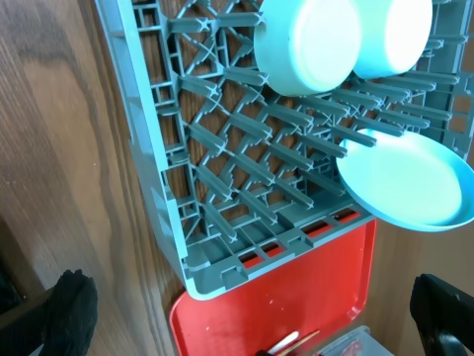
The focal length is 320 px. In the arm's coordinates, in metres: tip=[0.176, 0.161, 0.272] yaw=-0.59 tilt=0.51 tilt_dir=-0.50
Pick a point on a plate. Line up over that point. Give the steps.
Plate: pixel (410, 181)
Going straight down, the gripper lands at: (117, 112)
Offset right in the image: about 0.335 m
Offset up in the image: about -0.102 m
Image right, in the arm's axes = (cos(yaw), sin(yaw)) = (cos(-0.59), sin(-0.59)) = (0.831, -0.556)
Image up, in the arm's axes = (-sin(yaw), cos(yaw)) = (0.556, 0.831)
Move = offset right * image right + offset up * image up = 0.335 * (0.831, -0.556) + (-0.102) * (0.556, 0.831) = (0.222, -0.271) m
Goal = tip + move = (0.176, 0.161) + (0.222, -0.271) = (0.398, -0.110) m
Length of the move = sqrt(0.222^2 + (-0.271)^2) = 0.350 m
Lined up before the move (within 0.02 m)? 0.350 >= 0.02, so no
